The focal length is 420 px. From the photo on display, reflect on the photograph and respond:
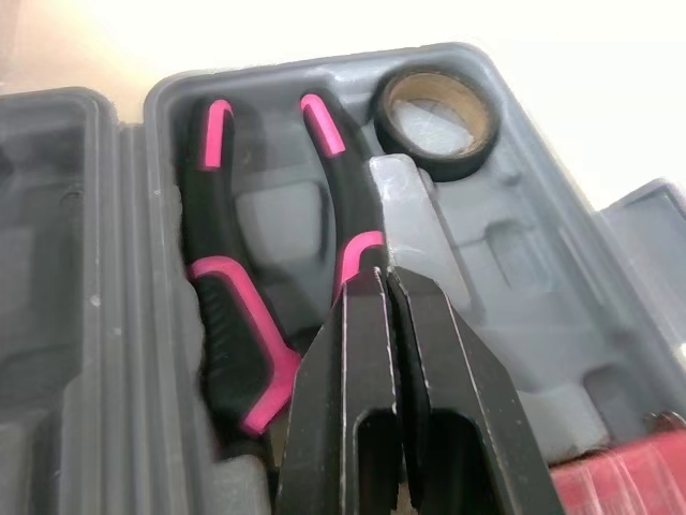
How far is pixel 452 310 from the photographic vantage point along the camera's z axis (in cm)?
7.4

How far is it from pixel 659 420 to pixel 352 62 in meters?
0.128

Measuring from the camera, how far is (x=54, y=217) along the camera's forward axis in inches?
4.39

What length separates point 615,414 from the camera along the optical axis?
9.7cm

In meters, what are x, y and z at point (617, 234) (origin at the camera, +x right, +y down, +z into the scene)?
(0.073, -0.006, 0.109)

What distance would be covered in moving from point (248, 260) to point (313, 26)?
0.347 ft

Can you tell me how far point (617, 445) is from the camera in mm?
91

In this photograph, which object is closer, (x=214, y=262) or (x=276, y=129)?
(x=214, y=262)

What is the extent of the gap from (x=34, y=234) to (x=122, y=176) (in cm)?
2.9

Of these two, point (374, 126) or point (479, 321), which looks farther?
point (374, 126)

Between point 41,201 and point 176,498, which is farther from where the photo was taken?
point 41,201

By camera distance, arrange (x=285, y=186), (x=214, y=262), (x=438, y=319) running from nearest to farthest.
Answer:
1. (x=438, y=319)
2. (x=214, y=262)
3. (x=285, y=186)

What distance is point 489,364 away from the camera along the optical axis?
0.062m

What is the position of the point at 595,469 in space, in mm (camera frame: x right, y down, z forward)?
(52, 43, 85)

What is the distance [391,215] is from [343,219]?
0.013 metres

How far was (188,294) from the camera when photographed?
9.5 cm

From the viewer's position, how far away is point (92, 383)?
0.087 meters

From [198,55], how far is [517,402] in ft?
0.505

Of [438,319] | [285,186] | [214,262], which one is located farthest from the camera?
[285,186]

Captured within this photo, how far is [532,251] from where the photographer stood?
0.374 ft

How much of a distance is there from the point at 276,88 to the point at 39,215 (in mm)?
76

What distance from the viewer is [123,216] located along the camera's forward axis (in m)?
0.101

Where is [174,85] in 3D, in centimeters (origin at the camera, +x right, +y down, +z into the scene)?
(-5.0, -5.1, 12.4)
